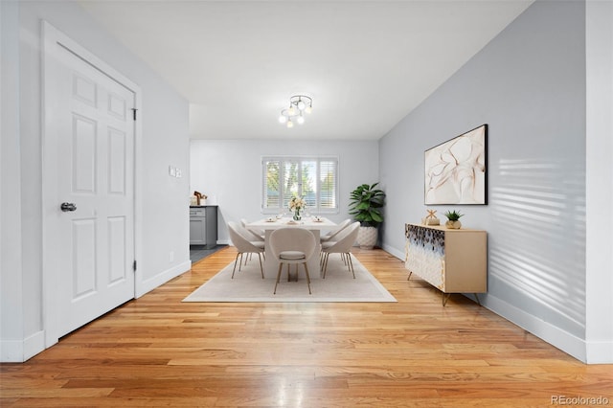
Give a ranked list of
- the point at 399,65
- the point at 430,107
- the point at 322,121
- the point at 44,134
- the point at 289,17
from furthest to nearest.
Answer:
the point at 322,121 → the point at 430,107 → the point at 399,65 → the point at 289,17 → the point at 44,134

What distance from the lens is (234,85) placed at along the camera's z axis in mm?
3959

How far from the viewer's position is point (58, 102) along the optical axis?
7.14 ft

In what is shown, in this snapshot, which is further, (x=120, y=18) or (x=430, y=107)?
(x=430, y=107)

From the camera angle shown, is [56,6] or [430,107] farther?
[430,107]

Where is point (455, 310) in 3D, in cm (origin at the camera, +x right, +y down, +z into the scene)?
(140, 100, 283)

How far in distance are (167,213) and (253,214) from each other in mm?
3630

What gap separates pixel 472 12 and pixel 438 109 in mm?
1680

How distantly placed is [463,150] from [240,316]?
2.88m

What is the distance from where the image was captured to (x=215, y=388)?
1.65 meters

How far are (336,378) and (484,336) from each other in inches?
50.9

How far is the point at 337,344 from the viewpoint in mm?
2141

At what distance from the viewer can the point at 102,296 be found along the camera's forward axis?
266 cm

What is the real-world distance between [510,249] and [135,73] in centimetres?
402

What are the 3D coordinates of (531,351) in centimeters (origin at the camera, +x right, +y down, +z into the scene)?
(153, 100, 205)

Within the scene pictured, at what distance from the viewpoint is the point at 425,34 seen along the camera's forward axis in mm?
2736

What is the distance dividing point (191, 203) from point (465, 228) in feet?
19.2

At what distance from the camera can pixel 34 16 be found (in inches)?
78.8

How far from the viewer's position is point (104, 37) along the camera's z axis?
2719 millimetres

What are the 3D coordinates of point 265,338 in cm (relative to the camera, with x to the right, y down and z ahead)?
(-30, 100, 223)

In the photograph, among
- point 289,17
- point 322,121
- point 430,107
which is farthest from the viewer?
point 322,121

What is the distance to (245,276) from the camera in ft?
13.5

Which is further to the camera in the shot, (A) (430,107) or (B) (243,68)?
(A) (430,107)
